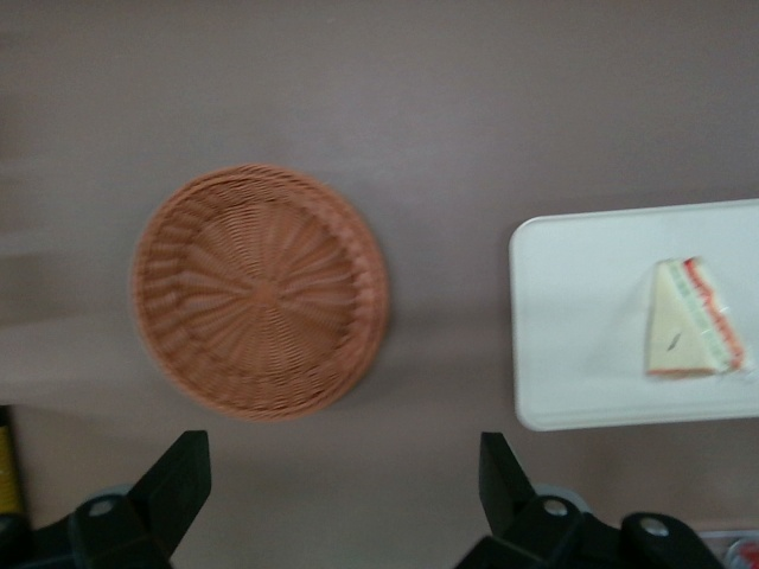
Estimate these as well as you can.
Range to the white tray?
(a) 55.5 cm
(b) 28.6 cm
(a)
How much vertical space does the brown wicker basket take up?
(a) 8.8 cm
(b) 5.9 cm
(b)
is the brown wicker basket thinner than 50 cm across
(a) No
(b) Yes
(b)
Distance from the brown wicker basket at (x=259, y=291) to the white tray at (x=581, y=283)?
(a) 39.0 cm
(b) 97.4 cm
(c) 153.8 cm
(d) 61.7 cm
(a)
